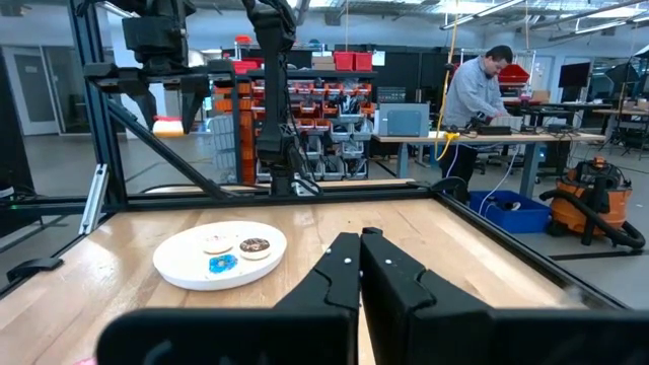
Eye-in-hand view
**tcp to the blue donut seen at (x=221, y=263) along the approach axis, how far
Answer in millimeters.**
I'd say 301mm.

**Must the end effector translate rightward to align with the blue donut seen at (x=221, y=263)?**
Nope

